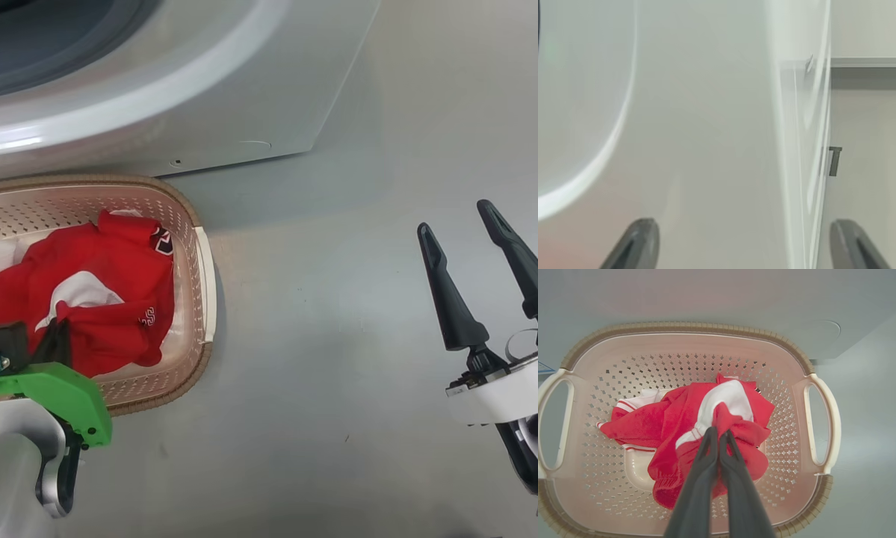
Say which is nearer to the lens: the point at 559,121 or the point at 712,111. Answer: point at 712,111
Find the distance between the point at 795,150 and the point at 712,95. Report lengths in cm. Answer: 8.5
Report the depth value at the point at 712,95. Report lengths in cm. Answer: 25.9
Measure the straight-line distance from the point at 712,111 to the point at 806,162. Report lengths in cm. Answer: 14.5
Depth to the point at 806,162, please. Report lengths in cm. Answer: 37.9
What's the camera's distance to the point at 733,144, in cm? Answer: 27.4
